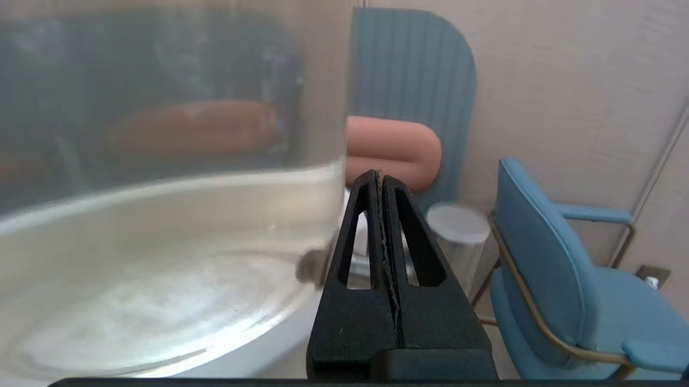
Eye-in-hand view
Operator: Tell me how far into the scene pixel <648, 244> sits, measured from the camera. Answer in centimeters. No need to be exact. Return JSON.
Robot: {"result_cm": 112}
Operator: Is it more than 220 centimetres from the camera to pixel <396, 87>? Return JSON.
Robot: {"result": false}
Operator: Relative to the camera, is pixel <676, 286> nearer than pixel <556, 345>? Return JSON.
Robot: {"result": false}
